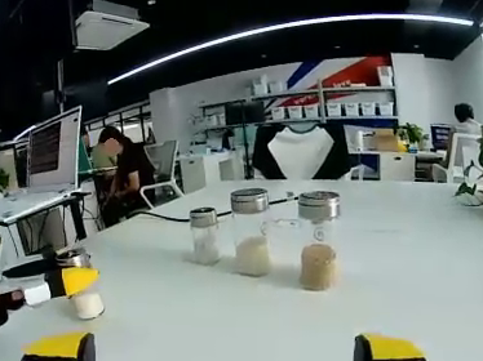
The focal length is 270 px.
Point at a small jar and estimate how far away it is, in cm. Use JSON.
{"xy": [248, 203], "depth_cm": 36.6}
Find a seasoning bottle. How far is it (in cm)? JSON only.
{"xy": [203, 217], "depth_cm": 42.5}
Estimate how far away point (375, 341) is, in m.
0.083
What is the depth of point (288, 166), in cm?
123.6
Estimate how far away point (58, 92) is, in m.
0.717
